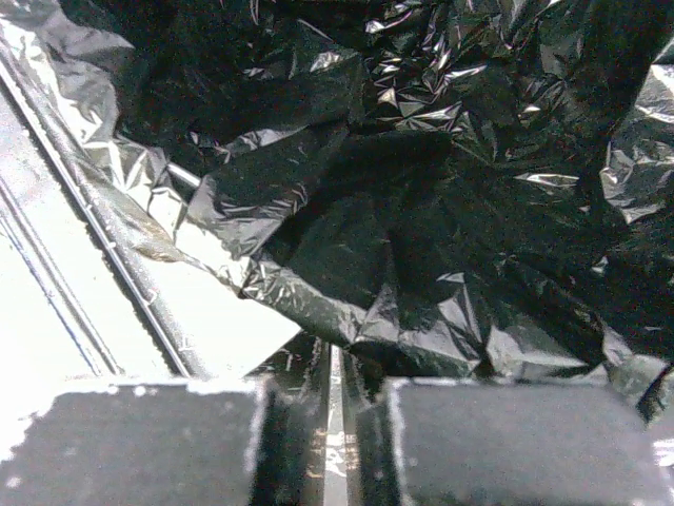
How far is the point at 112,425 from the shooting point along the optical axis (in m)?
0.032

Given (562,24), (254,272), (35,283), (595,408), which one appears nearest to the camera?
(595,408)

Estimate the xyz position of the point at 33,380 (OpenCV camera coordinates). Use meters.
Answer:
(-0.274, 0.109, 0.363)

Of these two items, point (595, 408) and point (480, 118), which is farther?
point (480, 118)

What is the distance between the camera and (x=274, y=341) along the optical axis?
35.6 centimetres

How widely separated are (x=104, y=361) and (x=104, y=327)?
1.20 inches

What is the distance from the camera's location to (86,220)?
1.147 ft

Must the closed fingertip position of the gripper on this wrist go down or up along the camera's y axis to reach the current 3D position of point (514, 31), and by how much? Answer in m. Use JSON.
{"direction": "up", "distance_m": 0.154}

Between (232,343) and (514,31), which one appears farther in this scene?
(232,343)

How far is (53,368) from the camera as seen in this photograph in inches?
14.23

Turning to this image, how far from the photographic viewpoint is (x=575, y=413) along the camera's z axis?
3.3 centimetres

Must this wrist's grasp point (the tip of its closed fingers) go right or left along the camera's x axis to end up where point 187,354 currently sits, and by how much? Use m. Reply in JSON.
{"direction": "left", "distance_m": 0.135}

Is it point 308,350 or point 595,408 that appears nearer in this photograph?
point 595,408

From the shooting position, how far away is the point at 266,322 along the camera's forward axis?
1.161ft

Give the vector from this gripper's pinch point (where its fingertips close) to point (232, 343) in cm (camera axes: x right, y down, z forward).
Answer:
(-9.3, 5.5, 20.8)

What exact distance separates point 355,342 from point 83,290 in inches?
13.83

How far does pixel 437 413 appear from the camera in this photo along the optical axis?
0.037 metres

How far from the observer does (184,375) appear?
0.368 meters

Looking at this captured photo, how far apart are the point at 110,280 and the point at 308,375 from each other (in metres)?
0.331

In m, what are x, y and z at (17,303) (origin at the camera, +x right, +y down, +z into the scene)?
(-0.282, 0.040, 0.355)

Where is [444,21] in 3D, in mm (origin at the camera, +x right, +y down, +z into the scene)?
(60, -136, 236)

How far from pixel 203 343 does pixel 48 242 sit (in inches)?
6.18

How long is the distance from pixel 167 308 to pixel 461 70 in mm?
296

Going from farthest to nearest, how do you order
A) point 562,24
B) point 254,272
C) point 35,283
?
point 35,283, point 562,24, point 254,272

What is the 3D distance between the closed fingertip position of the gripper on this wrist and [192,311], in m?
0.244

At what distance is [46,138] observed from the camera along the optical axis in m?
0.343

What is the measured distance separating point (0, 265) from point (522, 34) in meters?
0.440
